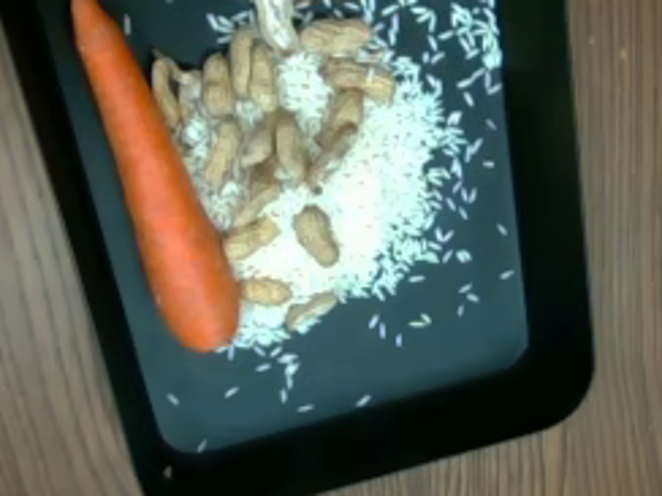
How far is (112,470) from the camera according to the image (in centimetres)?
36.4

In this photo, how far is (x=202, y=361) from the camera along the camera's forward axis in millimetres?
358

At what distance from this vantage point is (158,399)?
359mm

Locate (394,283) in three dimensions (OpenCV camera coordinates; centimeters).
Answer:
(2.6, 1.5, 36.6)

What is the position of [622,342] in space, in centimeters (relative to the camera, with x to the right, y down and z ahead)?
(13.4, 4.4, 40.5)

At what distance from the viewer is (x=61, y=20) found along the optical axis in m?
0.311

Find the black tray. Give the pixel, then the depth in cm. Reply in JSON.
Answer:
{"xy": [535, 150], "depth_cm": 36.2}

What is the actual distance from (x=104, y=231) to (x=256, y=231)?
5.8 cm

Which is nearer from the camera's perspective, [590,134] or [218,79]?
[218,79]

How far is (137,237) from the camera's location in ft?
1.065

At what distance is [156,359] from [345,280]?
8.3 cm

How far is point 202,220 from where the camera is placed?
12.74 inches

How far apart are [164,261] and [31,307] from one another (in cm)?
6.1

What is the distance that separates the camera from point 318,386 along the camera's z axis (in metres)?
0.373

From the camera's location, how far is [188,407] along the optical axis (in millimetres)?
363

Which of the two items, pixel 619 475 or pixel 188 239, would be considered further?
pixel 619 475

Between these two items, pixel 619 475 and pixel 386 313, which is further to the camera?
pixel 619 475

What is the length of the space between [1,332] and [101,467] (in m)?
0.071
